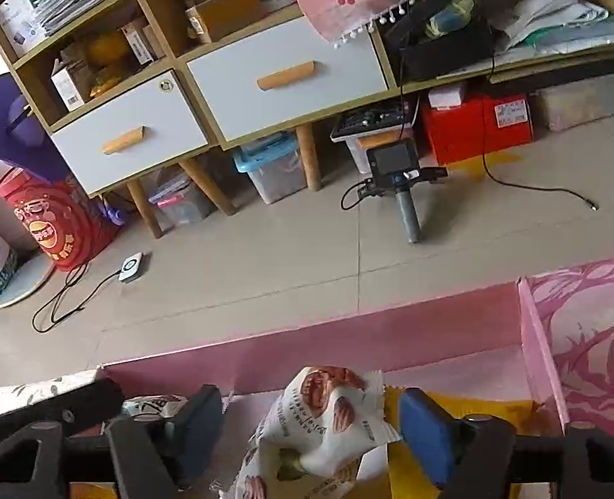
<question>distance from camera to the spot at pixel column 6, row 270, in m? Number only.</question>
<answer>1.443</answer>
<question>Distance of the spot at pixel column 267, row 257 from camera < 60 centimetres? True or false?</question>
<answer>false</answer>
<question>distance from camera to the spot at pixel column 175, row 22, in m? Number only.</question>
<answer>0.899</answer>
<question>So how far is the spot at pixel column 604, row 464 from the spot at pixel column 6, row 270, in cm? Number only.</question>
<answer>177.9</answer>
